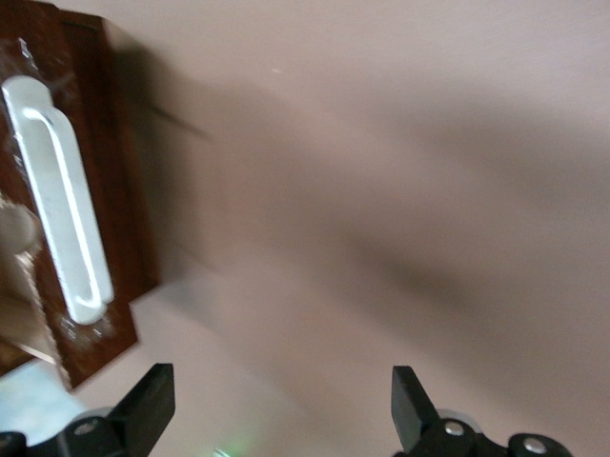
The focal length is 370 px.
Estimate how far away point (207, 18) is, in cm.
35.0
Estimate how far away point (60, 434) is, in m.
0.098
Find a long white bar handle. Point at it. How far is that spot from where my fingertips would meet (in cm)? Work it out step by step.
Where the fingertips would meet: pixel (280, 351), depth ~ 16.3 cm
Long white bar handle: pixel (57, 200), depth ~ 31.7 cm
Forward = object depth - fingertip depth = 31.7 - 16.3 = 15.4 cm
Right of the fingertips ~ -20.4 cm
Down from the fingertips ~ -8.1 cm
Total distance = sqrt(forward**2 + right**2 + down**2) = sqrt(15.4**2 + (-20.4)**2 + (-8.1)**2) = 26.8 cm
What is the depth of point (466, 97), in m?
0.277
